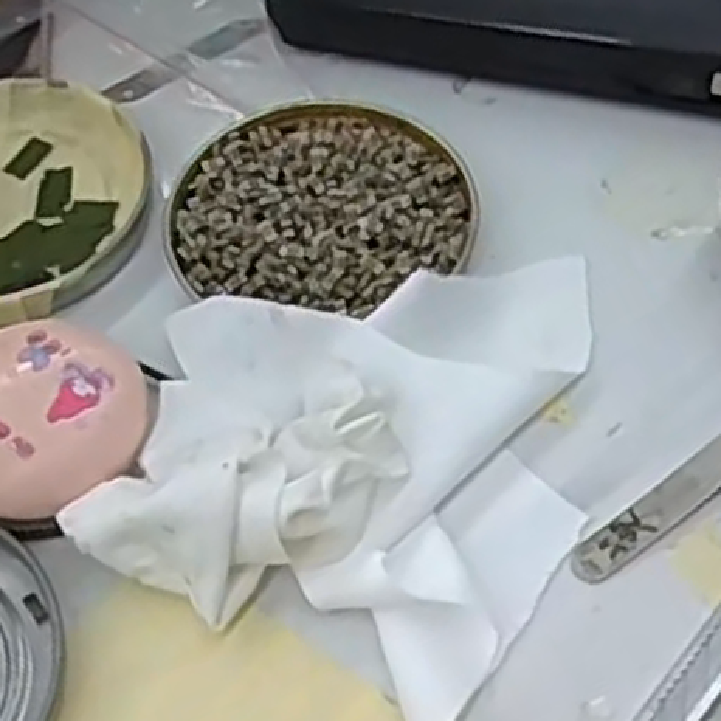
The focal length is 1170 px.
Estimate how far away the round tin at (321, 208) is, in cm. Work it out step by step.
Edge pixels: (164, 210), (476, 208)
True size ≈ 8.2 cm
Apparent size = √((476 - 164)² + (210 - 208)²) = 312 px
Depth = focal length · true size / apparent size = 1170 · 8.2 / 312 = 30.8 cm
